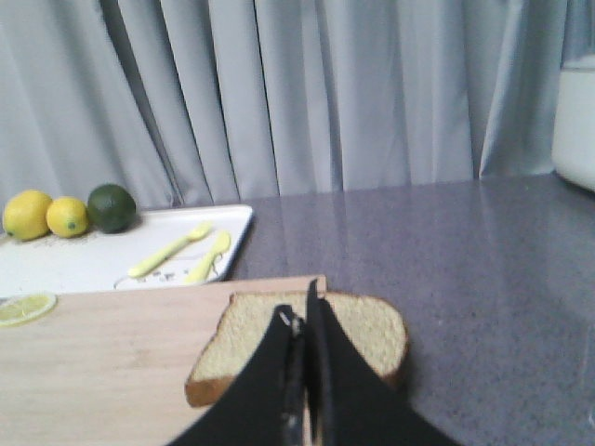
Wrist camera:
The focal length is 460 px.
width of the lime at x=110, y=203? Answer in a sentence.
The breadth of the lime at x=110, y=203 is about 7.1 cm.

